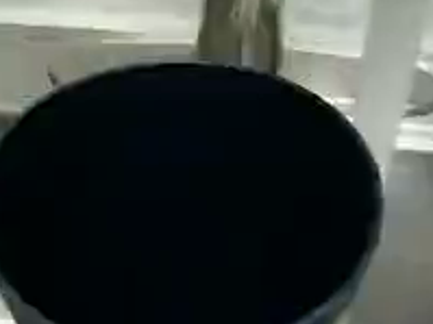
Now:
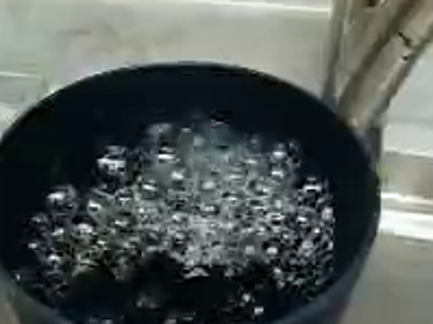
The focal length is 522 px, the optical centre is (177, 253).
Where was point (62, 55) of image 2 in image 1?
out of view
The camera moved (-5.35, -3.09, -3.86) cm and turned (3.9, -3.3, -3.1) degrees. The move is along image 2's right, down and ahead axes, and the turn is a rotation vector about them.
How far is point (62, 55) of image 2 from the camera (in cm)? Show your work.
In image 1: out of view, so can't triangulate
Estimated depth ≈ 46.8 cm
